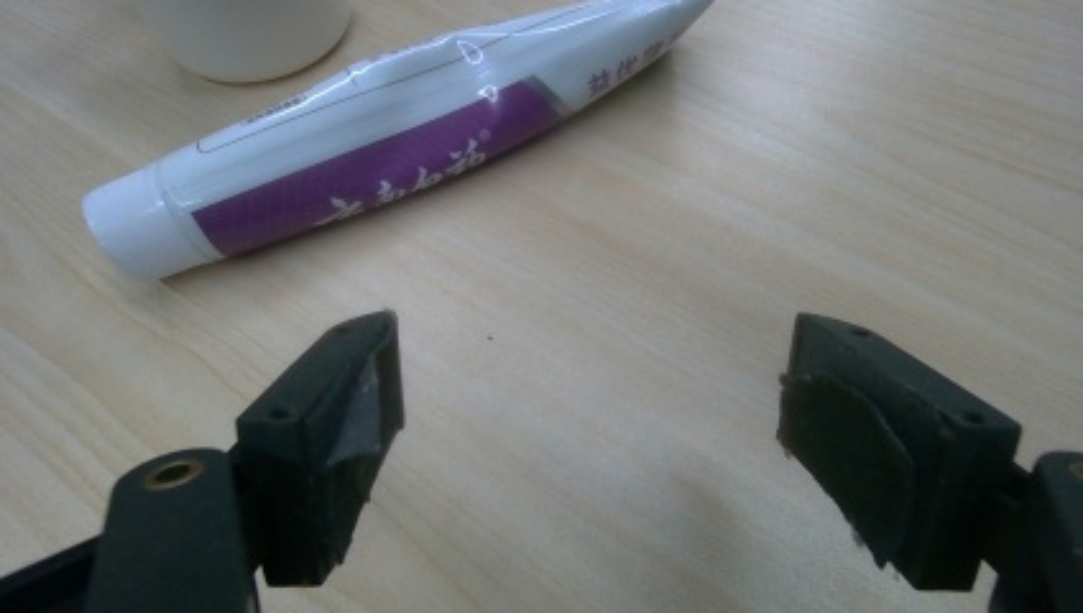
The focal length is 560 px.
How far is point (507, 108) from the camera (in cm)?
16.4
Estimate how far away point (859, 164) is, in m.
0.18
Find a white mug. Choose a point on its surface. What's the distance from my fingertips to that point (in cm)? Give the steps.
Where the fingertips would meet: at (584, 348), depth ≈ 11.2 cm
White mug: at (249, 26), depth ≈ 18.7 cm
Forward = object depth - fingertip depth = 18.7 - 11.2 = 7.5 cm
Right of the fingertips ≈ -10.7 cm
Down from the fingertips ≈ -10.4 cm
Distance = √(forward² + right² + down²) = √(7.5² + (-10.7)² + (-10.4)²) = 16.7 cm
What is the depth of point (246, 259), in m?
0.17
